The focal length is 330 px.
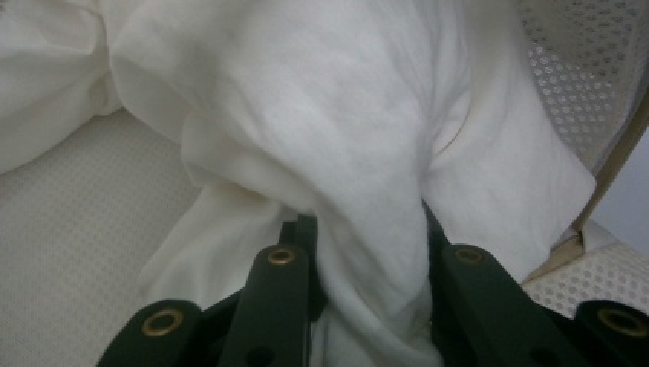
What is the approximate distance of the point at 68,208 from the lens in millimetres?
163

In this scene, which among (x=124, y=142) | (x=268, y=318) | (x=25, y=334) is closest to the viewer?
(x=268, y=318)

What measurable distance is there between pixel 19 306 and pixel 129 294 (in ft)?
0.146

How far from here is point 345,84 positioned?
8.2cm

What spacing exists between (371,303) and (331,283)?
1.0 cm

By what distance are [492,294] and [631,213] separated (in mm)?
231

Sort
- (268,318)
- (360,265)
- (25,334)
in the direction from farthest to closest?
(25,334) > (360,265) > (268,318)

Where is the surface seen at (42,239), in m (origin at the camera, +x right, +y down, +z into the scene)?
(-0.133, 0.026, 0.155)

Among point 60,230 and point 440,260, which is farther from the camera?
point 60,230

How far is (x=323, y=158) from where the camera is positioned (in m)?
0.078

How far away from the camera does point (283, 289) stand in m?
0.063

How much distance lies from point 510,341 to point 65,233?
187 mm

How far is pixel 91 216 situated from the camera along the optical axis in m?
0.163

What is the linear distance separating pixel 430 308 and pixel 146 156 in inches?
6.41

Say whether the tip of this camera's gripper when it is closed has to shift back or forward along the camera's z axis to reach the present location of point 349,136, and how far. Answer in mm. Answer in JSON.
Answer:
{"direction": "back", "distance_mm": 34}

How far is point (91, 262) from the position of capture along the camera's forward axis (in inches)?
6.06

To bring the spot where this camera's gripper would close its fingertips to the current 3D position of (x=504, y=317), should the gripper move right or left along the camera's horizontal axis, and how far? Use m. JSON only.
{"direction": "right", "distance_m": 0.021}

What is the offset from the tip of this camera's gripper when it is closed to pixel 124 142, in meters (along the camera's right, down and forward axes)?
(-0.118, -0.030, 0.066)

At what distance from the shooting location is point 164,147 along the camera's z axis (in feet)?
0.585

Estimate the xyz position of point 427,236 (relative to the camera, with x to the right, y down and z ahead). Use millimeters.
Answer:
(25, 13, 82)

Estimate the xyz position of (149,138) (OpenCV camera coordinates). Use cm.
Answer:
(-9.6, -2.5, 18.1)

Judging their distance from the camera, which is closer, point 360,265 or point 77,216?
point 360,265

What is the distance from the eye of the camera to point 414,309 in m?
0.075

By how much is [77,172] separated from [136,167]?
1.15 inches

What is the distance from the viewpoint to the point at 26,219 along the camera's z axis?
159 mm

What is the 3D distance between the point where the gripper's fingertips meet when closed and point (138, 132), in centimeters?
13.5

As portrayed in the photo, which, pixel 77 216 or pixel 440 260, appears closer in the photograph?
pixel 440 260
